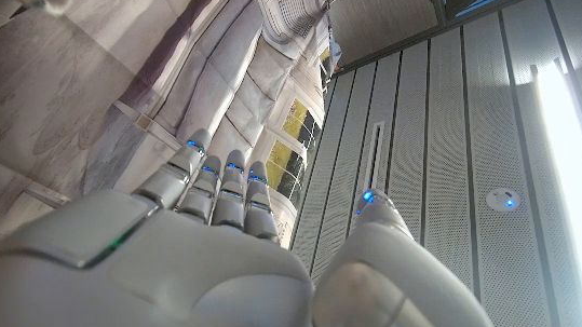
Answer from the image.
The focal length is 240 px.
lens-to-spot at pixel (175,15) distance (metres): 0.578
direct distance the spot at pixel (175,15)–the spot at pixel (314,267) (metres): 1.329
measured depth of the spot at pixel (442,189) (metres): 1.371
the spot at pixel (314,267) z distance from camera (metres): 1.442
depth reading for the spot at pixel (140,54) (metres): 0.466
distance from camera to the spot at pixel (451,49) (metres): 1.966
